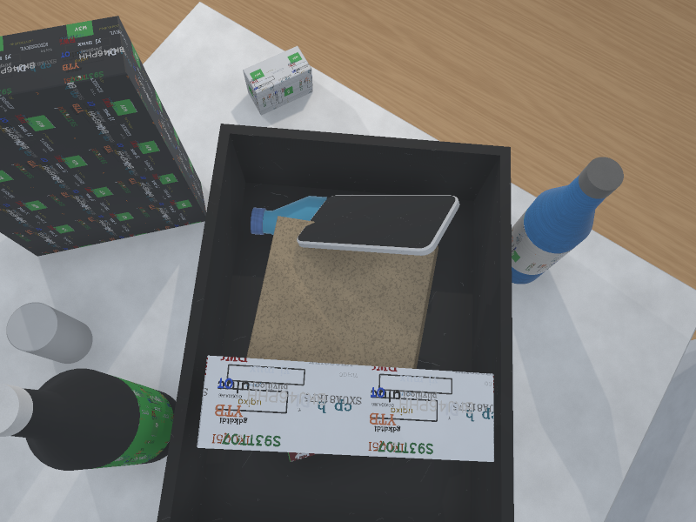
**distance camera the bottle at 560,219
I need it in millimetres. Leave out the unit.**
532

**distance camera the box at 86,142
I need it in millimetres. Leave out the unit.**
490

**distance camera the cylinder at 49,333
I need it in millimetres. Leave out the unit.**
564

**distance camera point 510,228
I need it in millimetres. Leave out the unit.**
577

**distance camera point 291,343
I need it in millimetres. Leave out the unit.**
574

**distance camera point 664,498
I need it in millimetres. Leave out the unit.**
655

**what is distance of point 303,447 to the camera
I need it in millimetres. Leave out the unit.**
418

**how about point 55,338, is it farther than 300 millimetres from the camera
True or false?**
True.

